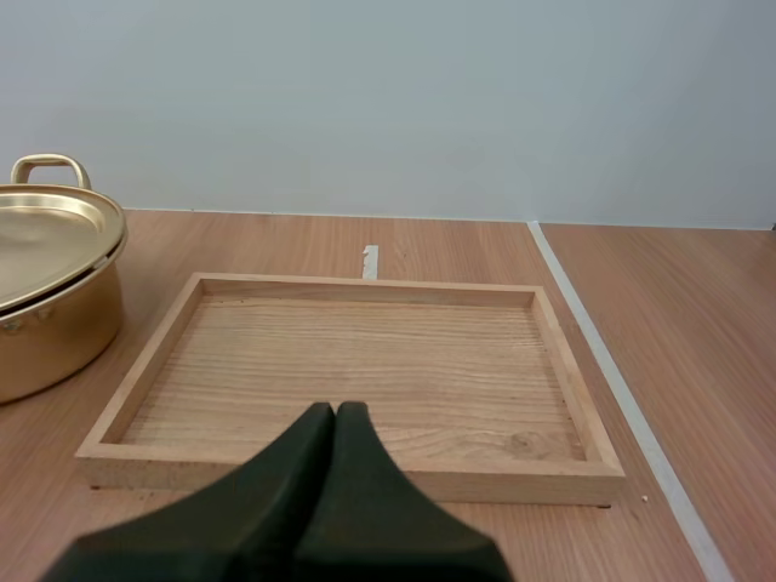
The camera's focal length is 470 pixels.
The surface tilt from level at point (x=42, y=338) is 77 degrees.
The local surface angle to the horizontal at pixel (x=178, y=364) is 1 degree.
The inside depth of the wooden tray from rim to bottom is 1.6 centimeters.
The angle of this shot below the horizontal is 35 degrees.
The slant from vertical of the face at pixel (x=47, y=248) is 78 degrees.
